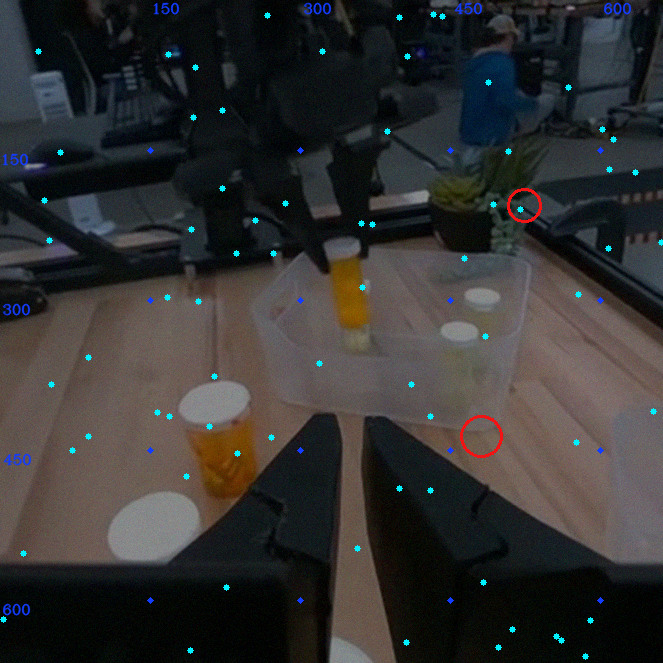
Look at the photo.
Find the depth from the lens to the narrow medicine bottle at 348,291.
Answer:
roughly 42.1 centimeters
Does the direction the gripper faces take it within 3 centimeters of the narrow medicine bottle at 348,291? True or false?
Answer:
false
